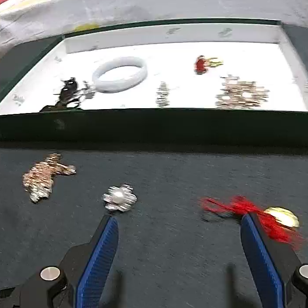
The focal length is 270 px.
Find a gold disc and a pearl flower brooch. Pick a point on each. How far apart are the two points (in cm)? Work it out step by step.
Gold disc: pixel (283, 217), depth ≈ 15.1 cm
Pearl flower brooch: pixel (120, 198), depth ≈ 17.6 cm
Gap across the image ≈ 10.3 cm
Depth gap = 17.6 - 15.1 = 2.5 cm
Total distance = √(gap across the image² + depth gap²) = √(10.3² + 2.5²) = 10.6 cm
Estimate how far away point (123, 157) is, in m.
0.21
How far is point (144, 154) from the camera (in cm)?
21.1
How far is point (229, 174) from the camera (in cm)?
18.9
